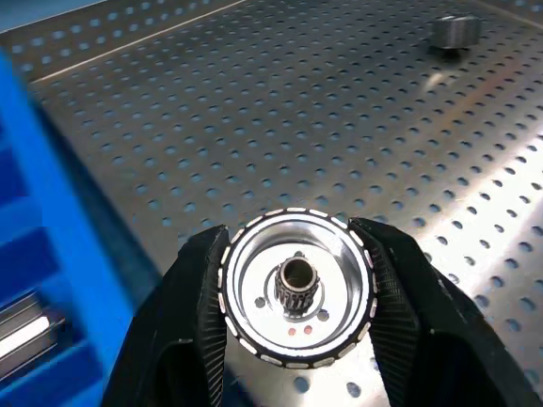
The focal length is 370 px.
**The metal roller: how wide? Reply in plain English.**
The metal roller is roughly 3.5 cm across.

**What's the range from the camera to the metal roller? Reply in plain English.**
The metal roller has a depth from the camera of 8.2 cm.

